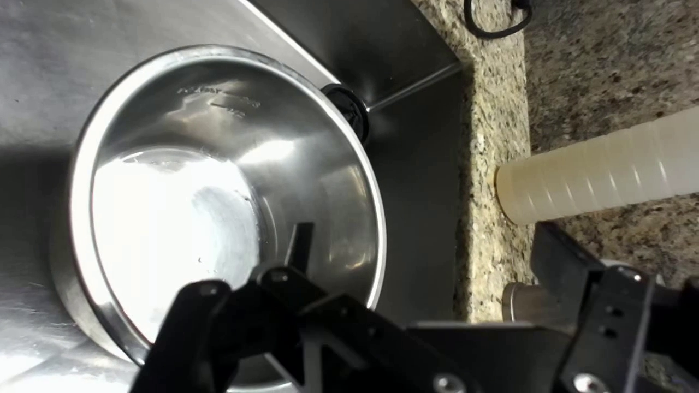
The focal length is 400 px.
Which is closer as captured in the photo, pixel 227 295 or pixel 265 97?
pixel 227 295

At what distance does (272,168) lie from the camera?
1.093 feet

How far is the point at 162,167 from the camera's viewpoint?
317 mm

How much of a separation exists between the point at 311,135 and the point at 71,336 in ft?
0.669

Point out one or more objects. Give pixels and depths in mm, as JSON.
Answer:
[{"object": "soap bottle", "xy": [596, 166], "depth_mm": 319}]

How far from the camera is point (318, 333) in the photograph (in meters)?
0.090

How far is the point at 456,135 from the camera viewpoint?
15.23 inches

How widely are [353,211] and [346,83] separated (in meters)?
0.238

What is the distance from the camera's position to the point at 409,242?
1.204ft

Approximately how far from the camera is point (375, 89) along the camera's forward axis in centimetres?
49.3

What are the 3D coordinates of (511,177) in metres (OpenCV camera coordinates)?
(0.146, -0.018, 0.367)

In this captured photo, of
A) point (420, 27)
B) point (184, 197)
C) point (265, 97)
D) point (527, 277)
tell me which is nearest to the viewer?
point (265, 97)

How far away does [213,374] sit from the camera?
88mm

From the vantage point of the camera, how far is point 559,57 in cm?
50.3

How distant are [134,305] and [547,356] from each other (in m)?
0.279

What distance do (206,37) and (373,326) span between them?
14.33 inches

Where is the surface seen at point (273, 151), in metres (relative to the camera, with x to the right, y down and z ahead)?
(-0.063, -0.037, 0.320)

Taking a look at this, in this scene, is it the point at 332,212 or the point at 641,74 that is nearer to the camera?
the point at 332,212
